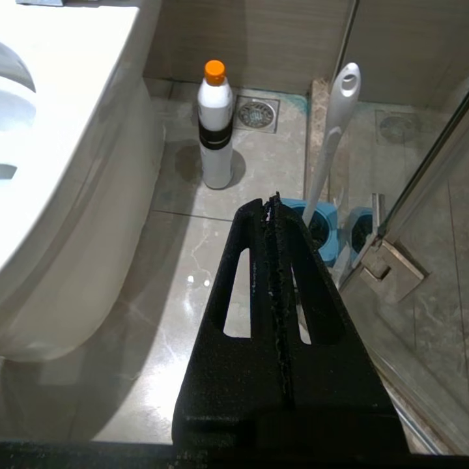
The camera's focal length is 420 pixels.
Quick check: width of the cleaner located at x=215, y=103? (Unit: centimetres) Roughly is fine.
5 centimetres
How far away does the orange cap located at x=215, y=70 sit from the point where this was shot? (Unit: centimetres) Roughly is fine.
63 centimetres
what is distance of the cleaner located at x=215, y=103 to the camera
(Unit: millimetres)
653 millimetres
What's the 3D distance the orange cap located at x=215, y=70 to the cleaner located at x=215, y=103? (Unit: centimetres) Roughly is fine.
5 centimetres
